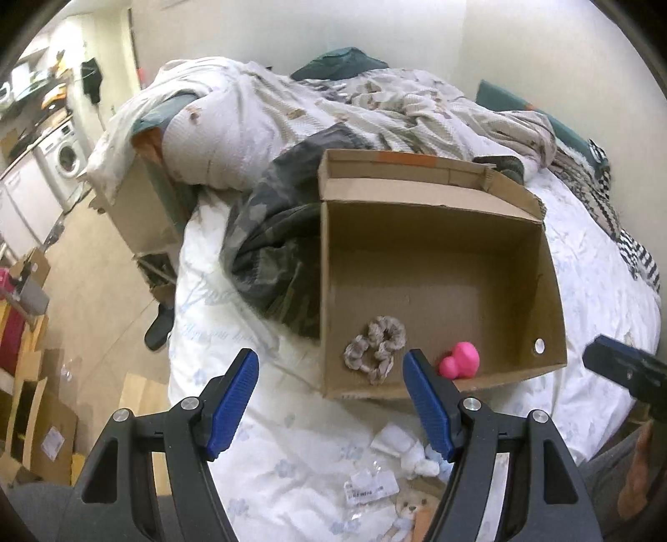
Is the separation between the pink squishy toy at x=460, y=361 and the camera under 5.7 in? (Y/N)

N

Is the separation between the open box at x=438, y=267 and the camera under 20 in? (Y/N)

Y

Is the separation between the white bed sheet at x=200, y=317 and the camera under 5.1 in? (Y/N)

N

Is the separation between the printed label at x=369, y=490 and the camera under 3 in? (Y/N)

N

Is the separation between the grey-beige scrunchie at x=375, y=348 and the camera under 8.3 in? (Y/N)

N

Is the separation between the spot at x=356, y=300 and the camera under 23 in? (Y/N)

Y

